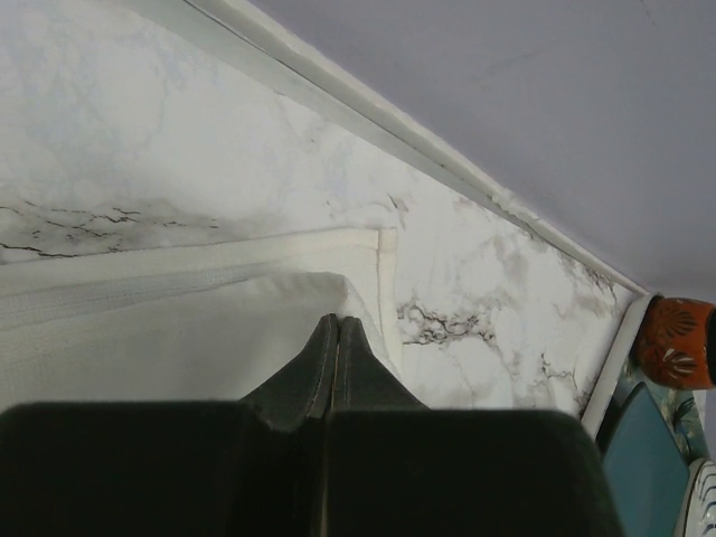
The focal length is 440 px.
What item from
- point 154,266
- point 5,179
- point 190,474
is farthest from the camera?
point 154,266

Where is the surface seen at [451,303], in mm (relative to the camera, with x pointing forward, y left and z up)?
(244, -50, -17)

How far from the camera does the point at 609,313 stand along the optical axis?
38.3cm

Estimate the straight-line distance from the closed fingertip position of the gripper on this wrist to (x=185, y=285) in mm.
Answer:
57

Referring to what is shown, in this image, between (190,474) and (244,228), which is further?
(244,228)

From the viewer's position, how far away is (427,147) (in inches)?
9.26

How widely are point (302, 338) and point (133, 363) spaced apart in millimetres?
65

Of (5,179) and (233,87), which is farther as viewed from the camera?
(233,87)

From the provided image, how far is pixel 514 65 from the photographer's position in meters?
0.175

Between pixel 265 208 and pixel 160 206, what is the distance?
3.9 cm

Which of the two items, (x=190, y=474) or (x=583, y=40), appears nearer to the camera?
(x=190, y=474)

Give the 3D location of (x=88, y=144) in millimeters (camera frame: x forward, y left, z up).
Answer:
(133, 83, 39)

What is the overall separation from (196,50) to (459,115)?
4.98 inches

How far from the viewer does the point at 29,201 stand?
12.4 centimetres

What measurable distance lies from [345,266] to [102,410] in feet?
0.534

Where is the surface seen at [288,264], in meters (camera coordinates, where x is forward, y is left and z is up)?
(0.177, 0.029, 0.004)

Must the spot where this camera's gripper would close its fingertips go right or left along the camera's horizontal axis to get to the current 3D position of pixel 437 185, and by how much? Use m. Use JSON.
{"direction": "right", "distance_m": 0.048}

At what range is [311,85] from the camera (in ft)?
0.607

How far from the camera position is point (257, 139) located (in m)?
0.169

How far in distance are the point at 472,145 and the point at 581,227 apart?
13.9 cm

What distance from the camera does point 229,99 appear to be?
0.161 meters

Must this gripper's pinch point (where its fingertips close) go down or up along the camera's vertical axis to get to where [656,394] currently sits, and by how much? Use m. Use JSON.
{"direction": "down", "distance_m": 0.105}

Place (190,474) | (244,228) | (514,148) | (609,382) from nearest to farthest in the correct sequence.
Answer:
(190,474), (244,228), (514,148), (609,382)

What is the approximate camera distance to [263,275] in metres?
0.171

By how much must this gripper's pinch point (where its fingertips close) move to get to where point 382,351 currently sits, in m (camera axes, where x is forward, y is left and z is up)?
(0.058, -0.016, -0.018)

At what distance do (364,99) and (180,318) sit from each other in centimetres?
12.8

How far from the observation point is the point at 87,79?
5.21 inches
